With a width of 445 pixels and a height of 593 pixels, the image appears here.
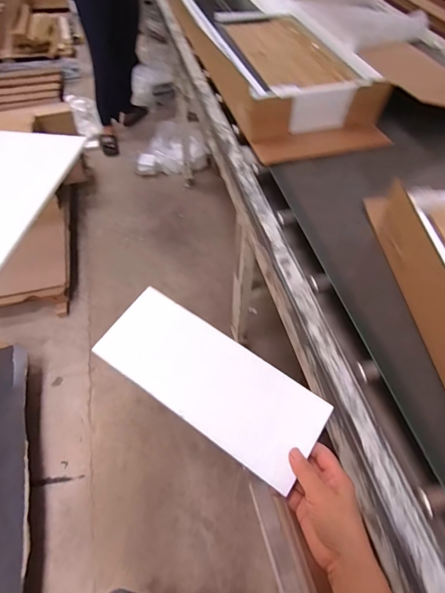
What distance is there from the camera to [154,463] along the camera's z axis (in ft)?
4.107

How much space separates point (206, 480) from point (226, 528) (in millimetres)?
150

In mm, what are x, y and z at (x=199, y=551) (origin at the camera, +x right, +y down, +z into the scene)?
(-71, 772, 1105)

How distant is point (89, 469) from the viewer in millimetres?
1239

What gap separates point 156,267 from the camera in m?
1.721

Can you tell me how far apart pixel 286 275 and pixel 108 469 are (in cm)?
96.2

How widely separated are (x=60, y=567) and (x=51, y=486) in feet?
0.755

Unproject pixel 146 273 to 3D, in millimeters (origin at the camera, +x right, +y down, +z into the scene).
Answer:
(-350, -104, 1692)

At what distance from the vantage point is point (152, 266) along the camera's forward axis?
5.656 ft

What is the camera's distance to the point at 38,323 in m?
1.563

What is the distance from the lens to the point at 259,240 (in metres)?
0.849

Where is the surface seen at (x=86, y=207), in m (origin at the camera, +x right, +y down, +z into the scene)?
(-0.731, -0.478, 1.957)

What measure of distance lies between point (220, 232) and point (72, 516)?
4.290 ft

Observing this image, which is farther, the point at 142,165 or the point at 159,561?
the point at 142,165

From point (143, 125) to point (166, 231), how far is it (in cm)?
99.6

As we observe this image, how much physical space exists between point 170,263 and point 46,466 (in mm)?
955

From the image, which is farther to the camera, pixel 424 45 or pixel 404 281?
pixel 424 45

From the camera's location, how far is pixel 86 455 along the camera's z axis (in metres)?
1.269

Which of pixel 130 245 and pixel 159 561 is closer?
pixel 159 561

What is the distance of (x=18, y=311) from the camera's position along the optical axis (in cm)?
159.1

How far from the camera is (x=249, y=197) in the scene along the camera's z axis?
2.880ft

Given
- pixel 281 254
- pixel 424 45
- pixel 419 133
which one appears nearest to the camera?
pixel 281 254

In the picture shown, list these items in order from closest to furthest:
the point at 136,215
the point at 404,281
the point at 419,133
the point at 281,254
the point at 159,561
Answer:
the point at 404,281 → the point at 281,254 → the point at 419,133 → the point at 159,561 → the point at 136,215
